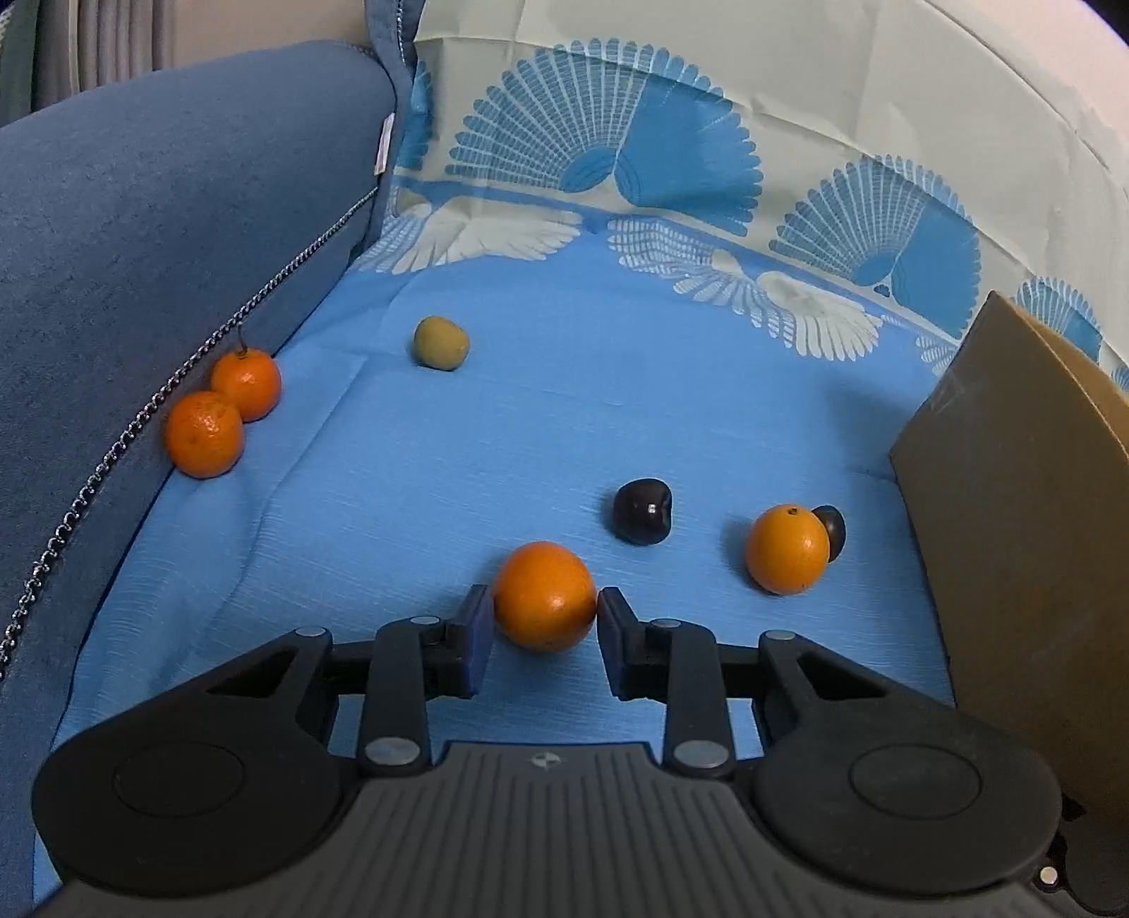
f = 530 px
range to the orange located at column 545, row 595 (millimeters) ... 148
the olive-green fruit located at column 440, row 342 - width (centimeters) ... 3
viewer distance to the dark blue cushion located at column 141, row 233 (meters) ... 0.14
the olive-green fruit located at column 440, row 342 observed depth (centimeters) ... 26
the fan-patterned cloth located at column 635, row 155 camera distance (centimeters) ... 40
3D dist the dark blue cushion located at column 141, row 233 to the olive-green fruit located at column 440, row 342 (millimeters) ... 160
